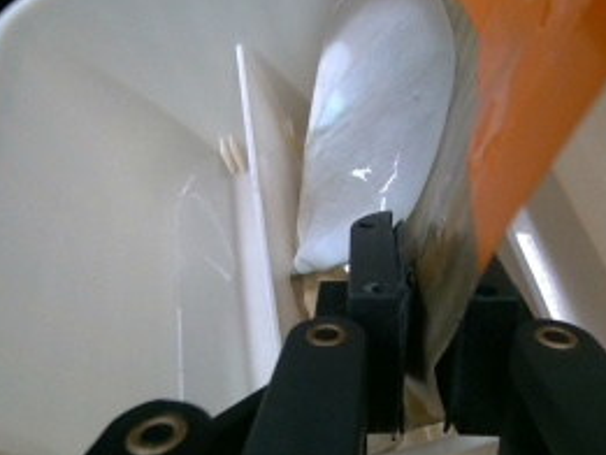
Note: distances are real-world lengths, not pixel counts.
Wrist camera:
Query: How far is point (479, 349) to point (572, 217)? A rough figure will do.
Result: About 129 millimeters.
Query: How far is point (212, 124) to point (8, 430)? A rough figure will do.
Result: About 127 millimeters.
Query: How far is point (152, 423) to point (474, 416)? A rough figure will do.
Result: About 47 millimeters.
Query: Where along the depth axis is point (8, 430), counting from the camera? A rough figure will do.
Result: The depth is 110 millimeters.
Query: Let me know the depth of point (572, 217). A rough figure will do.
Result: Close to 176 millimeters.
